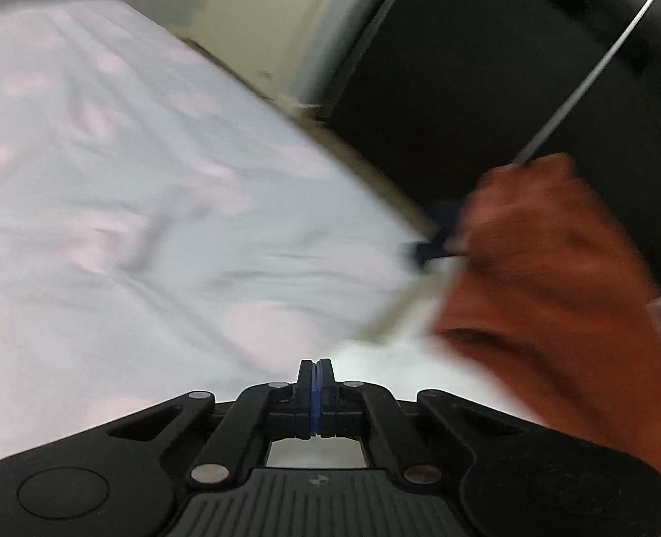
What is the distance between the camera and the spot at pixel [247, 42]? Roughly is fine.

147 cm from the camera.

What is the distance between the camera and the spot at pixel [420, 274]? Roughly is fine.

41 cm from the camera.

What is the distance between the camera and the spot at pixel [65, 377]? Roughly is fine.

18 cm from the camera.

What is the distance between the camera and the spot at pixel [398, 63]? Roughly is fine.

121 cm from the camera.

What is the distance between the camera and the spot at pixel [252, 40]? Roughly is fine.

144 cm from the camera.

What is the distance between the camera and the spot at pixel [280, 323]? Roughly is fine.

29 cm from the camera.

